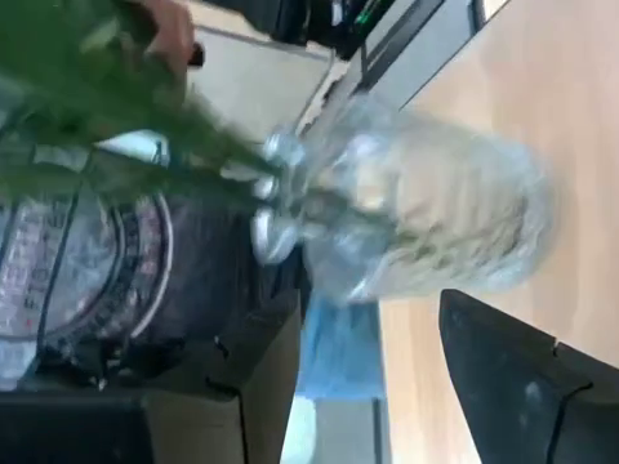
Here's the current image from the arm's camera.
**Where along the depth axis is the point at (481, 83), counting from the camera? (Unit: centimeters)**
20cm

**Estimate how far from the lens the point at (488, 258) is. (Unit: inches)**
6in

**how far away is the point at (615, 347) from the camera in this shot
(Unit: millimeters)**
125mm

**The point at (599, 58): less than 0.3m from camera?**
yes

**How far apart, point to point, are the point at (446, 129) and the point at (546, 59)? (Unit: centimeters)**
5cm

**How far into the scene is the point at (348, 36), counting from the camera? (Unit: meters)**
0.65m

